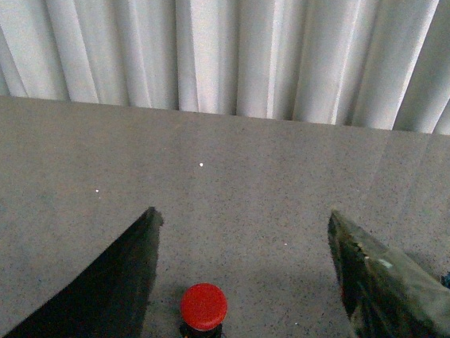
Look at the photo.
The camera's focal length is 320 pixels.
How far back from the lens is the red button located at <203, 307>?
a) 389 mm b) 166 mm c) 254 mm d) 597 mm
c
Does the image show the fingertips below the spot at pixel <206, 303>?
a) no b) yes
a
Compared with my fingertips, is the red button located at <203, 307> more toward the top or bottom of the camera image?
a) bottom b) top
a
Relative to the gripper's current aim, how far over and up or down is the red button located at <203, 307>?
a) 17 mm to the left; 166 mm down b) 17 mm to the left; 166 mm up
a
